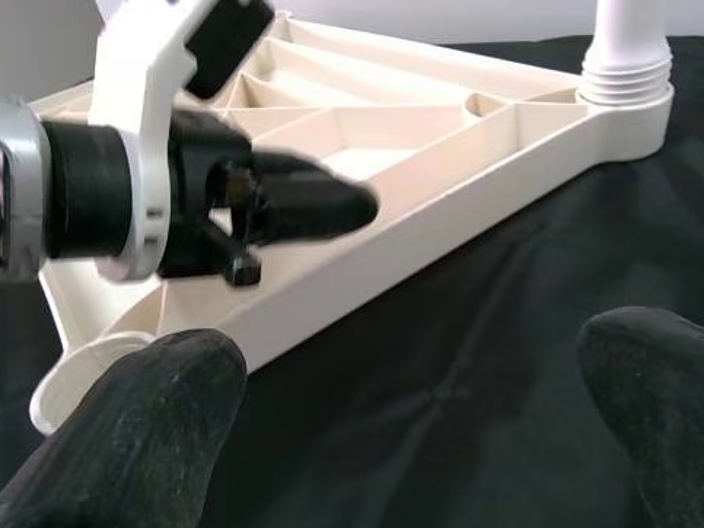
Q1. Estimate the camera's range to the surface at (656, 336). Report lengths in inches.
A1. 3.1 inches

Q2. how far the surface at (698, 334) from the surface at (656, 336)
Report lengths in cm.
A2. 0.5 centimeters

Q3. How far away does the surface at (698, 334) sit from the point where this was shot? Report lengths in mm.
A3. 77 millimeters

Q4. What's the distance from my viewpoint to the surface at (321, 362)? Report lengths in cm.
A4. 24.9 centimeters

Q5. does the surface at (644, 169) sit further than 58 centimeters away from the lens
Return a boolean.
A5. false

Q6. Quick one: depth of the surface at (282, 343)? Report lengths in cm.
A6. 25.1 centimeters

